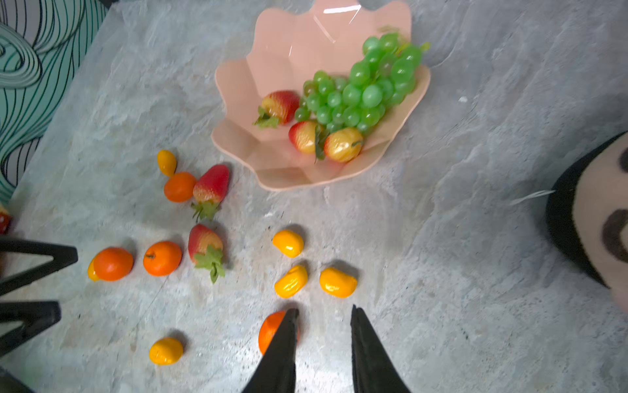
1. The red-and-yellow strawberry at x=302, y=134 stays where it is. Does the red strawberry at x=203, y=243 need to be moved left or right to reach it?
Right
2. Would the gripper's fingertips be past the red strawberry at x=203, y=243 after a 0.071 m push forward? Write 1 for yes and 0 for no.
0
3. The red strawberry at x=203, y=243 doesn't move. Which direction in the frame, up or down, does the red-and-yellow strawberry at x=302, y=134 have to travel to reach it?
Down
